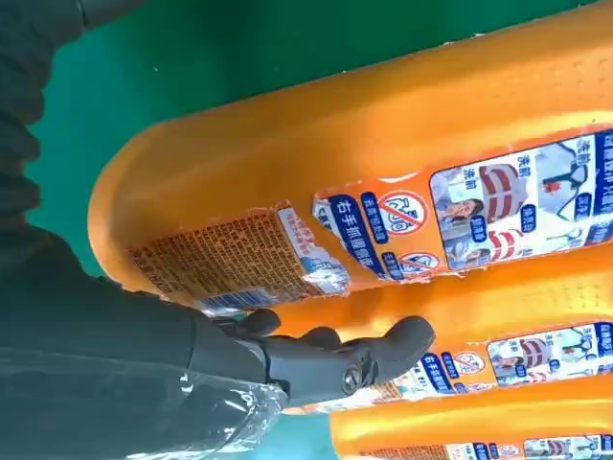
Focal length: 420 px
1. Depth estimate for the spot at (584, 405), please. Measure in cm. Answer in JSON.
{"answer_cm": 23.2}
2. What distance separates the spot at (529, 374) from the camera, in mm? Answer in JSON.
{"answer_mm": 187}
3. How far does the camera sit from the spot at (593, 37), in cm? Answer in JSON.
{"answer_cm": 9.8}
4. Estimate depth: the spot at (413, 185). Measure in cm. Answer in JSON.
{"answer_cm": 11.7}
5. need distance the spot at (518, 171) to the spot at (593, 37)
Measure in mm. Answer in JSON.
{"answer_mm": 36}
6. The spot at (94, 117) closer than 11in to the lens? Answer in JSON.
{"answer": true}
